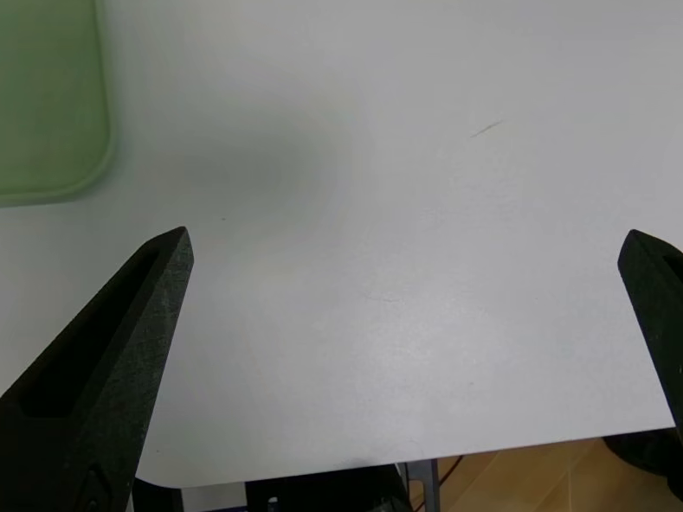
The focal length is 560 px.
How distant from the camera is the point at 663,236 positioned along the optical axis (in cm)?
33.3

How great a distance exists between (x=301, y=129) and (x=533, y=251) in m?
0.150

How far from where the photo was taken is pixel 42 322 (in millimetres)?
302

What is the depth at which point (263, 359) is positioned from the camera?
315 millimetres

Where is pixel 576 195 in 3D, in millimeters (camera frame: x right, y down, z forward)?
(137, -35, 326)

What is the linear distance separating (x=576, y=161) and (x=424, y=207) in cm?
9.4

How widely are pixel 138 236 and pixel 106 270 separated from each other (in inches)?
0.98

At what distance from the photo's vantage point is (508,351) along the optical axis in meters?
0.329

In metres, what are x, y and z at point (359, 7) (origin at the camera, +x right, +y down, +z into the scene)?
(0.010, -0.135, 0.307)

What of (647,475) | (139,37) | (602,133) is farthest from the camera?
(647,475)

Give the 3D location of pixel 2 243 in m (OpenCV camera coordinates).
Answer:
(-0.178, -0.006, 0.297)

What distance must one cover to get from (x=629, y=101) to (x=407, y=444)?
240mm

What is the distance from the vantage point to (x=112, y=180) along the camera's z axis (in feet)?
0.988

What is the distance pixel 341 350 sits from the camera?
0.319 metres

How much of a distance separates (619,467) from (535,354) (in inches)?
49.22

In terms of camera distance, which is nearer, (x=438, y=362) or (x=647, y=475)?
(x=438, y=362)

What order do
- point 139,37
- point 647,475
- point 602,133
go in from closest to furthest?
1. point 139,37
2. point 602,133
3. point 647,475

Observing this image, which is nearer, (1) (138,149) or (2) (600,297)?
(1) (138,149)

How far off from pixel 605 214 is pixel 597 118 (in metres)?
0.057

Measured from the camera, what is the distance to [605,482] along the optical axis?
52.82 inches

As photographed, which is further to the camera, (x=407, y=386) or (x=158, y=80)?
(x=407, y=386)

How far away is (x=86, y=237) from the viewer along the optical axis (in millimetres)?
301

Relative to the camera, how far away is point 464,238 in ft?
1.054
